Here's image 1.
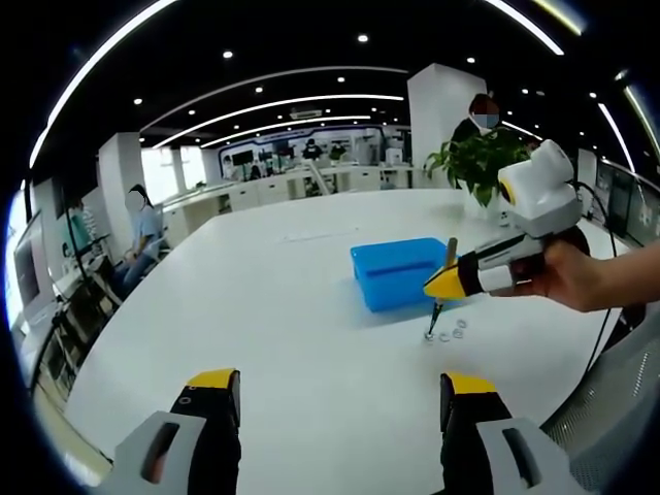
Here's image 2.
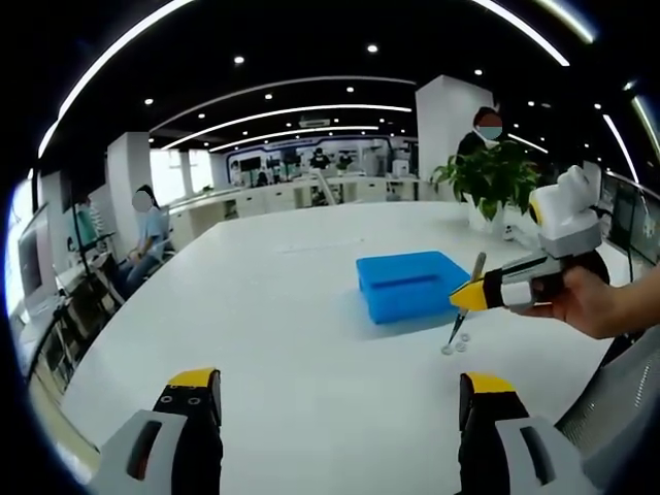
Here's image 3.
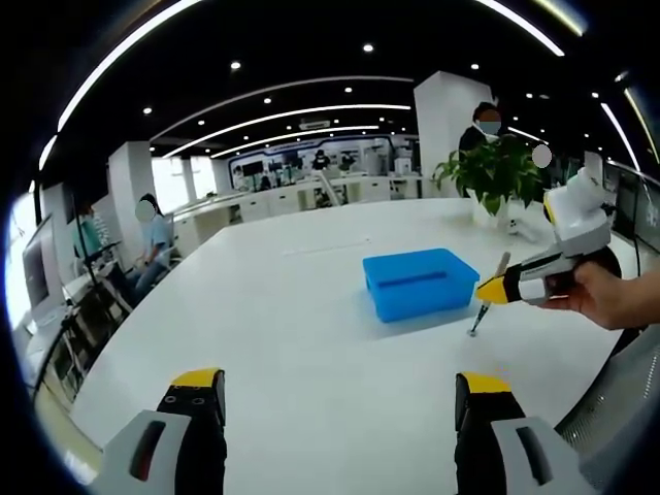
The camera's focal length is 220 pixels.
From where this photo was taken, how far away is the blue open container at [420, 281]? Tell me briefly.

About 38.6 centimetres from the camera.

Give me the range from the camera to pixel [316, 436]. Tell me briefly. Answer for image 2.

It's 16.1 centimetres away.

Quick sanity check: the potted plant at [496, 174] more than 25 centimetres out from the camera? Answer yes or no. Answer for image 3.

Yes

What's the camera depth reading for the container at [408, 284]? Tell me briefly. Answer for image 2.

Looks like 38.5 centimetres.

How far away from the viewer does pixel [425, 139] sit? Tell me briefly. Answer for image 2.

Close to 283.3 centimetres.

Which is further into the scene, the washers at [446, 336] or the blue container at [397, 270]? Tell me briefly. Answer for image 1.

The blue container.

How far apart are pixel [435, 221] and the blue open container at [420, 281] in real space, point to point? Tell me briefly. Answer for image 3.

44.2 centimetres or so.

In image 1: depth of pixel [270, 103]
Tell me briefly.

Roughly 336.9 centimetres.

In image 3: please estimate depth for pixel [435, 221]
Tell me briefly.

72.9 centimetres.

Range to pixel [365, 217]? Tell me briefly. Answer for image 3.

Roughly 85.4 centimetres.

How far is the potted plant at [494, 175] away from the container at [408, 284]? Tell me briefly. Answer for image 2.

Roughly 44.9 centimetres.

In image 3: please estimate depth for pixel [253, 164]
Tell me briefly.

Close to 447.2 centimetres.

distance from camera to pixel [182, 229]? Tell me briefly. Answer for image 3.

It's roughly 251.8 centimetres from the lens.

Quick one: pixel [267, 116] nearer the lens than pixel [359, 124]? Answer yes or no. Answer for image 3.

Yes

